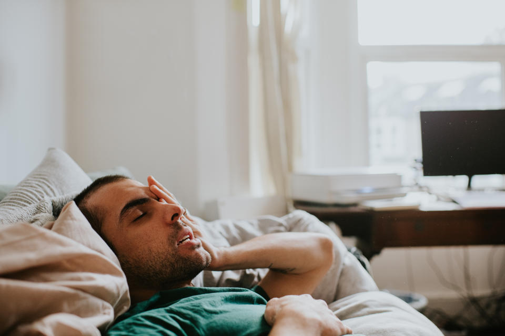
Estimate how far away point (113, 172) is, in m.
1.400
